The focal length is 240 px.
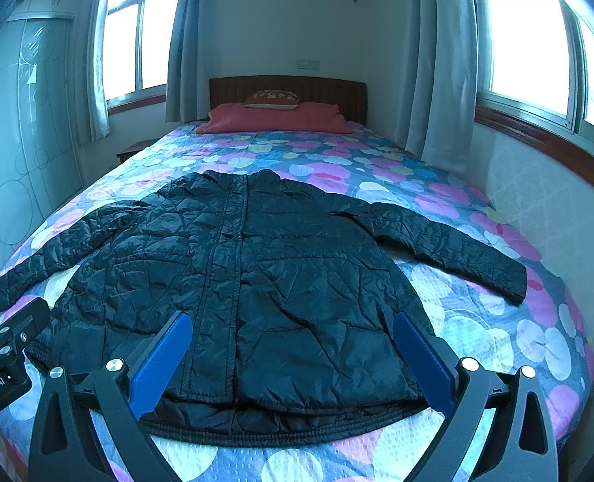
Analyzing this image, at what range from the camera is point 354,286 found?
0.980ft

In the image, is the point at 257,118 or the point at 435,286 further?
the point at 257,118

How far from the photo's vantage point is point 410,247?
38.7 cm

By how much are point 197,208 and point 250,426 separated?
1.355 ft

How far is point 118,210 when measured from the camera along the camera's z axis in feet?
1.356

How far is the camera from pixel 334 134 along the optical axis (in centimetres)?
127.2

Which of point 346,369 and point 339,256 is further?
point 339,256

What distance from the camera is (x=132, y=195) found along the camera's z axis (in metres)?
0.571

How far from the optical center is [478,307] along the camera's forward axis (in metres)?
0.303

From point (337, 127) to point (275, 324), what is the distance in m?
1.369

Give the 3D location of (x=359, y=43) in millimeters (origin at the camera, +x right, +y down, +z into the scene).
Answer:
(499, -1571, 1408)

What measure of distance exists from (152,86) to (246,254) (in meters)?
2.138

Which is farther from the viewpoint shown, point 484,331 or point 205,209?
point 205,209

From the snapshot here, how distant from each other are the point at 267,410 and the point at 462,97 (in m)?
0.938

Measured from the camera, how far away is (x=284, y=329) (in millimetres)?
242

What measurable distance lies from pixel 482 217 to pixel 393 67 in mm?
1184

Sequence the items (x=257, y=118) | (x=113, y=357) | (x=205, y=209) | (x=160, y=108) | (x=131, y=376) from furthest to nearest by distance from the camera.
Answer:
(x=160, y=108) > (x=257, y=118) > (x=205, y=209) > (x=113, y=357) > (x=131, y=376)

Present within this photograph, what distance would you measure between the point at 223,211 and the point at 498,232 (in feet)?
2.205

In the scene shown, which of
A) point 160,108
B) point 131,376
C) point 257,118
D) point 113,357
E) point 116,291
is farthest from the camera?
point 160,108

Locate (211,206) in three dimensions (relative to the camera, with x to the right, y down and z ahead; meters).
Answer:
(-0.175, -0.071, 0.474)

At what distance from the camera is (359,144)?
3.641 feet

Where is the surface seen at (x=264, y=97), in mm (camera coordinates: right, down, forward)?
(-201, -914, 1342)

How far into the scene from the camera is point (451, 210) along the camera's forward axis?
560mm
